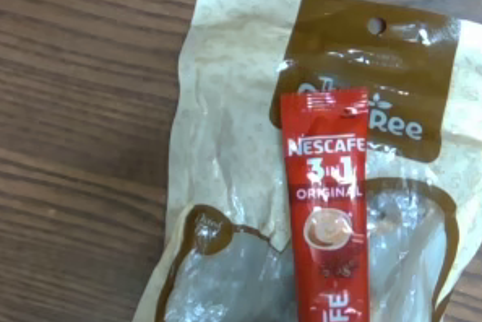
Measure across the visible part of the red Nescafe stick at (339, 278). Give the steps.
Physical span ≈ 2.8 cm
Edge pixels: (296, 279), (367, 278)
Span in the image = √((367 - 296)² + (279 - 278)²) = 71 px
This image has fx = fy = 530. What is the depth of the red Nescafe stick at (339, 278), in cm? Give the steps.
Depth = focal length × physical span / span in the image = 530 × 2.8 / 71 = 20.9 cm
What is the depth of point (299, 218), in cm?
20.4
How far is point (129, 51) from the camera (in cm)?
23.3
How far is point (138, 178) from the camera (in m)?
0.241
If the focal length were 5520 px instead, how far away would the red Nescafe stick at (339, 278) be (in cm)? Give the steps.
Depth = focal length × physical span / span in the image = 5520 × 2.8 / 71 = 217.7 cm
